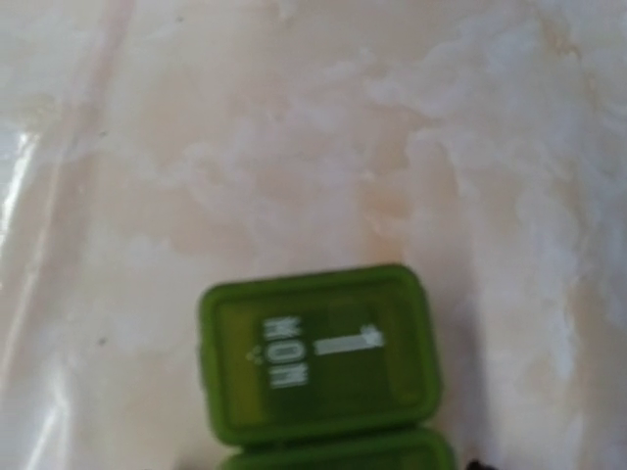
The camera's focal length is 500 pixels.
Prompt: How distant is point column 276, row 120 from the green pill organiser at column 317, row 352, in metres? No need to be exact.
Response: 0.07 m

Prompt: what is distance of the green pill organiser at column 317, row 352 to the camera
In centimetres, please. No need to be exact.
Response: 8 cm

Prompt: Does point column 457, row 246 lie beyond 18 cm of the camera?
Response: no

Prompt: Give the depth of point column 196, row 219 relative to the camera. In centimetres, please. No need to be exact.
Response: 12 cm

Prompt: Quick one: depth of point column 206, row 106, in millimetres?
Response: 125 mm

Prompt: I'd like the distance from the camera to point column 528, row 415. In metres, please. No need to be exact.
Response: 0.10 m

